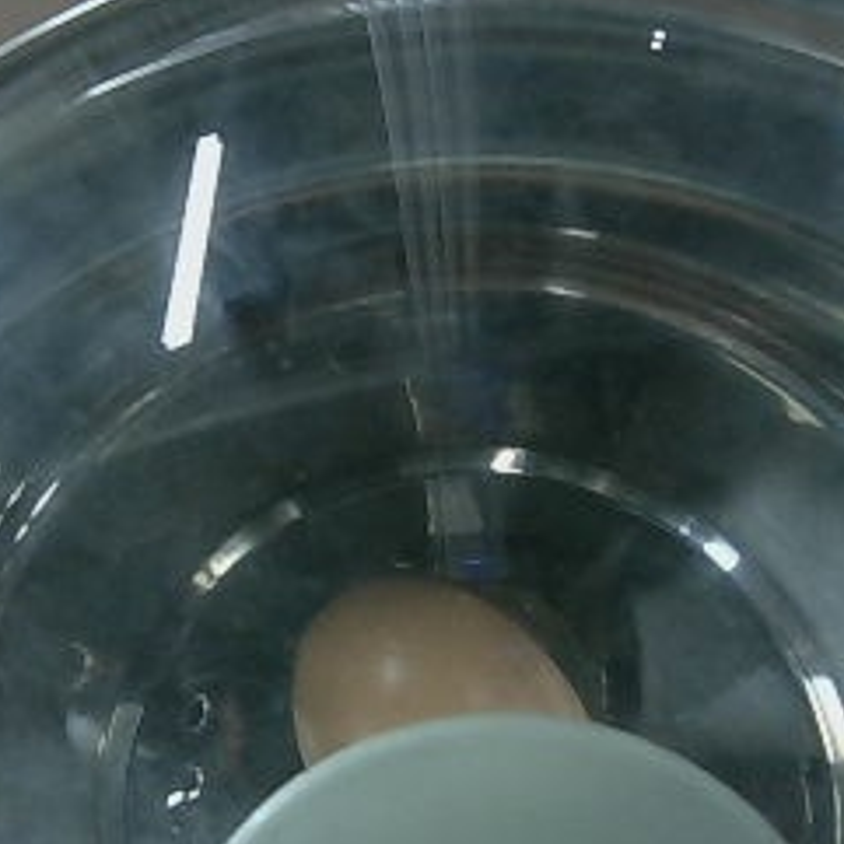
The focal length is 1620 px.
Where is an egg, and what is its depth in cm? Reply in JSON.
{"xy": [411, 649], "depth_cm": 25.4}
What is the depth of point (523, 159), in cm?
23.3
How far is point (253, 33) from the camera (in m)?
0.207
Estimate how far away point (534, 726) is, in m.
0.167
